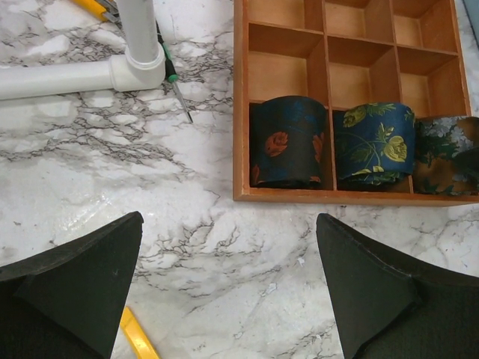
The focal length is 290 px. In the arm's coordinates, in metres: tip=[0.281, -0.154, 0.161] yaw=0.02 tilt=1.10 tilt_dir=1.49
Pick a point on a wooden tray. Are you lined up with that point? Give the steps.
Wooden tray: pixel (386, 50)
Spot straight below the gripper: (204, 234)
Offset right in the picture ≈ 0.193 m
Offset up in the picture ≈ 0.203 m
Picture right, in the arm's axes = (cos(yaw), sin(yaw)) = (cos(0.02), sin(0.02)) = (1.000, 0.020)
Picture up, in the arm's axes = (-sin(yaw), cos(yaw)) = (-0.020, 1.000)
Move = offset right × picture right + offset up × picture up = 0.193 × (1.000, 0.020) + 0.203 × (-0.020, 1.000) = (0.189, 0.207) m
Goal = tip + move = (0.281, -0.154) + (0.189, 0.207) = (0.470, 0.053) m
Distance to move = √(0.189² + 0.207²) = 0.280 m
Lined up (within 0.02 m)? 0.280 ≥ 0.02, so no
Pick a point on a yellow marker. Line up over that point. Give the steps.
Yellow marker: pixel (138, 340)
Spot straight below the gripper: (204, 234)
Offset right in the picture ≈ -0.056 m
Offset up in the picture ≈ -0.094 m
Picture right, in the arm's axes = (cos(yaw), sin(yaw)) = (cos(0.02), sin(0.02)) = (1.000, 0.020)
Picture up, in the arm's axes = (-sin(yaw), cos(yaw)) = (-0.020, 1.000)
Move = offset right × picture right + offset up × picture up = -0.056 × (1.000, 0.020) + (-0.094) × (-0.020, 1.000) = (-0.054, -0.095) m
Goal = tip + move = (0.281, -0.154) + (-0.054, -0.095) = (0.227, -0.249) m
Distance to move = √((-0.054)² + (-0.095)²) = 0.109 m
Lined up to begin with (within 0.02 m)? 0.109 ≥ 0.02, so no
